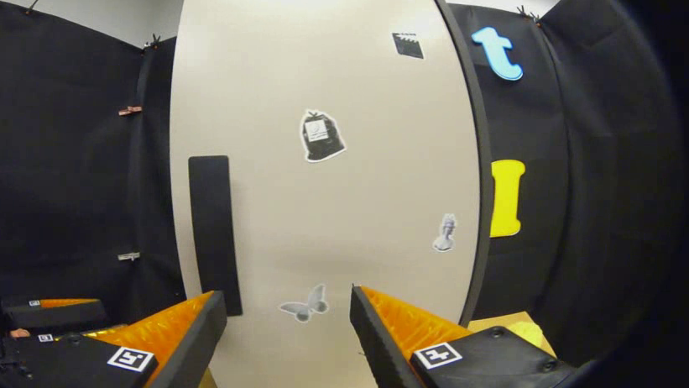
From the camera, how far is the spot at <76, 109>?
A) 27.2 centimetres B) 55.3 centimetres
B)
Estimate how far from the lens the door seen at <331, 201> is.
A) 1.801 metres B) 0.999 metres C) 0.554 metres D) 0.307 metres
D)
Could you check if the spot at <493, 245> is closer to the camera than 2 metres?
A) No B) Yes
B)
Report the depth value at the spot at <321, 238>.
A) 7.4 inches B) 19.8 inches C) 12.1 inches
C)
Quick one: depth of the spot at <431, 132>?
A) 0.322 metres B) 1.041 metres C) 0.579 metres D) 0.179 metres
A)
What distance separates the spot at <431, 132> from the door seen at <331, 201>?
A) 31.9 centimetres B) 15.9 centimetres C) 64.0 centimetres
B)
